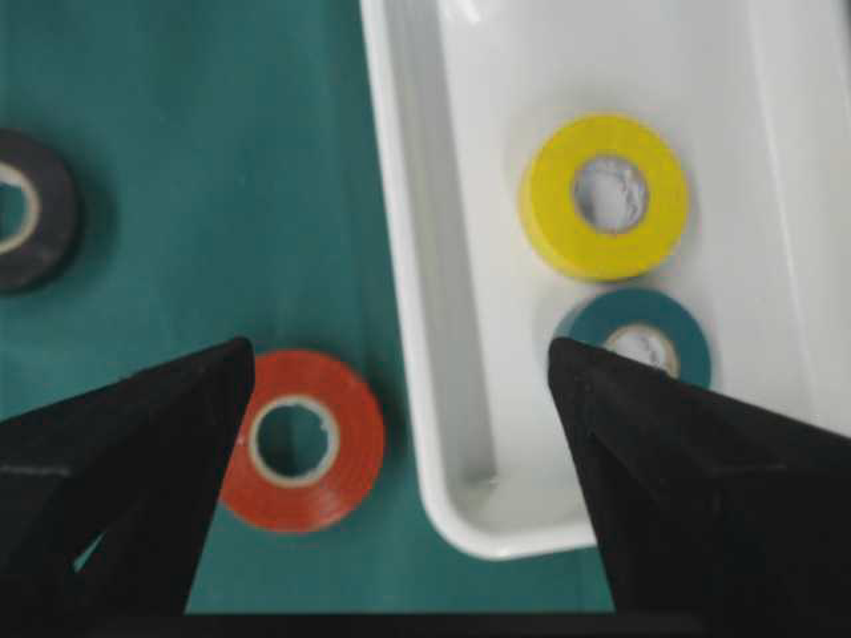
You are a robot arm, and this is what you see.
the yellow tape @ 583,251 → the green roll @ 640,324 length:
4 cm
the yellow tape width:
7 cm
